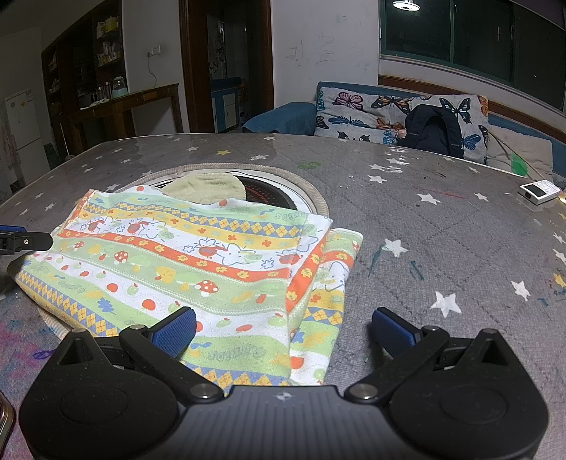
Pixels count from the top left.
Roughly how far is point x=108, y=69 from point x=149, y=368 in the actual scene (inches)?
Going straight from point x=108, y=69 to point x=149, y=368 covers 131.1in.

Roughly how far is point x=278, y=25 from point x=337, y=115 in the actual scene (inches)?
Going straight from point x=278, y=25 to point x=337, y=115 covers 34.3in.

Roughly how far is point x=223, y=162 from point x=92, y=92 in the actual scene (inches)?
Going straight from point x=223, y=162 to point x=92, y=92 covers 146.8in.

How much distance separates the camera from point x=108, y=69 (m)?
In this image, the depth of point x=108, y=69 is roughly 2.107m.

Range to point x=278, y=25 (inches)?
The range from the camera to point x=278, y=25 is 60.8in.

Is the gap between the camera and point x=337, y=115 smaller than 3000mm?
yes

